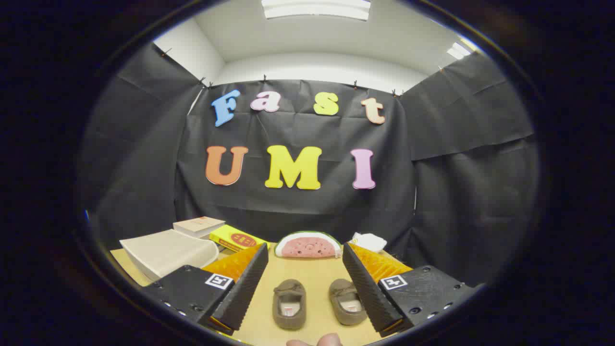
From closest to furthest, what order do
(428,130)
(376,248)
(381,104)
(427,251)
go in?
(376,248) → (427,251) → (428,130) → (381,104)

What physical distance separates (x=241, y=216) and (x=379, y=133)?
45.42 inches

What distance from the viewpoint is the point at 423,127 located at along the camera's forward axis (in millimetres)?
865

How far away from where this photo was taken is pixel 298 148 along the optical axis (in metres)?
1.00

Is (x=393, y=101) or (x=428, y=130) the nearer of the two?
(x=428, y=130)

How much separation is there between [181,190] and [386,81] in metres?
2.15

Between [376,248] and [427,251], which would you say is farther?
[427,251]

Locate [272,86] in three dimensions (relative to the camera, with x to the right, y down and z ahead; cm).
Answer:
(-33.7, -86.8, 108.7)

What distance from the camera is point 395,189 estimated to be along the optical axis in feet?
3.13

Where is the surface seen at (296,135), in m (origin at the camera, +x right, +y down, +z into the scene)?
(-0.103, -0.308, 1.012)

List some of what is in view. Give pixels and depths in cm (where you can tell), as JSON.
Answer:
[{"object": "pale wooden tabletop", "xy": [314, 273], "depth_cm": 45.5}, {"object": "watermelon-slice toy", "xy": [307, 245], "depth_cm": 59.8}, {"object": "white storage box", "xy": [166, 252]}]

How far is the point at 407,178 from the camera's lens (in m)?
0.95

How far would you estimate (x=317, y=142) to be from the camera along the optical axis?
1.01 m

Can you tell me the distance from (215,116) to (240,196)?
2.673 ft

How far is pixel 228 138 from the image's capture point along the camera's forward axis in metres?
0.99

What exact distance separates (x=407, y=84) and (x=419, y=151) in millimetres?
1046

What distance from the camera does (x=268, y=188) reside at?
0.94 m

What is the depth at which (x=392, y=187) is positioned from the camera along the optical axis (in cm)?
96.2
